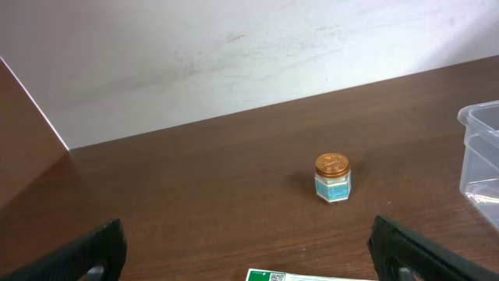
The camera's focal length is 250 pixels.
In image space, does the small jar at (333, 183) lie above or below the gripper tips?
Above.
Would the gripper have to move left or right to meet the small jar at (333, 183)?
Right.
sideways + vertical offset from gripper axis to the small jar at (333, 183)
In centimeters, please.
9.9 cm to the right, 10.5 cm down.
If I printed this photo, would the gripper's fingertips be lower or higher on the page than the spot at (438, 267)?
Higher.
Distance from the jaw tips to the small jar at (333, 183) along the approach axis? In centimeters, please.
17.7 cm.
